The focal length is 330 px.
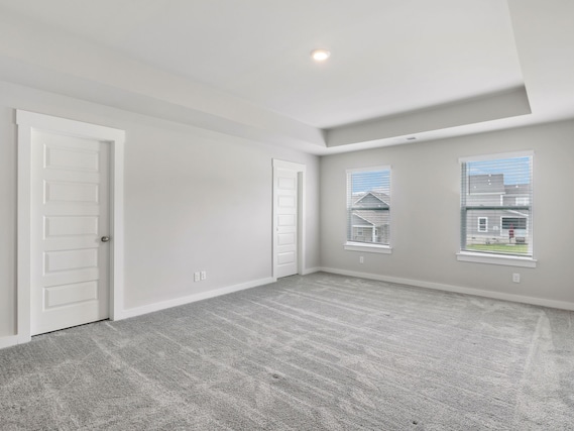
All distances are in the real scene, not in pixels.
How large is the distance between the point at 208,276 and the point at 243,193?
4.52 ft

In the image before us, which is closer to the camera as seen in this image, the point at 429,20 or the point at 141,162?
the point at 429,20

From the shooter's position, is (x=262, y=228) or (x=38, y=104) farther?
(x=262, y=228)

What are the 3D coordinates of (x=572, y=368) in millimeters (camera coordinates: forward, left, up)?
(2568, -2280, -1224)

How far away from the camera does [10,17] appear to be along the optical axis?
2.55m

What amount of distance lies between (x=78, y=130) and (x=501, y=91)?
4737 millimetres

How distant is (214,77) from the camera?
360 centimetres

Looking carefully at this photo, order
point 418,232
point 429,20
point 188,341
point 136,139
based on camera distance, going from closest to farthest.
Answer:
1. point 429,20
2. point 188,341
3. point 136,139
4. point 418,232

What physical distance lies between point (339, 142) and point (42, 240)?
4324mm

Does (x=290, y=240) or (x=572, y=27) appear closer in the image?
(x=572, y=27)

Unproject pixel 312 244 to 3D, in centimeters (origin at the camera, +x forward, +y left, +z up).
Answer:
(665, -51, -59)

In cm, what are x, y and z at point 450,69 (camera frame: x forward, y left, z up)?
(326, -164, 146)

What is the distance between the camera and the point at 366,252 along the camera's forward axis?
610 centimetres

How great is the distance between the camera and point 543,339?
317cm

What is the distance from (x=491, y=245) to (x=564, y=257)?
85 centimetres

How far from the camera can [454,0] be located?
7.25 ft

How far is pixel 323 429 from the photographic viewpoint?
1.91m

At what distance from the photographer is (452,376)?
248 cm

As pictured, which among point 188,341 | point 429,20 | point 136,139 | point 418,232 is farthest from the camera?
point 418,232

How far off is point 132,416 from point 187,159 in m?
3.15

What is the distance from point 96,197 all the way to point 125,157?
0.55 metres

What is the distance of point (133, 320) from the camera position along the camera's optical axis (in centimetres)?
382

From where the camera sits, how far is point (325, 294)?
495cm
